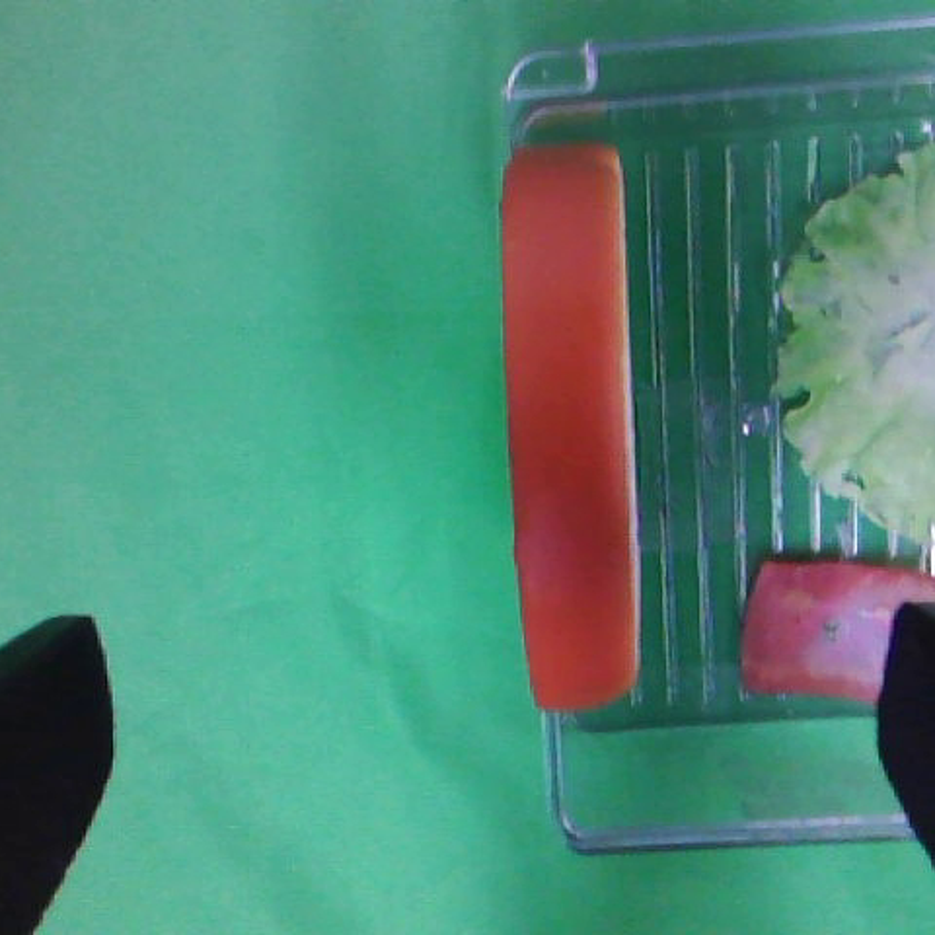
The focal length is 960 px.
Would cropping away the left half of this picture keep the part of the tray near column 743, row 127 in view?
Yes.
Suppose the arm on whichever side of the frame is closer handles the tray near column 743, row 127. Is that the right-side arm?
Yes.
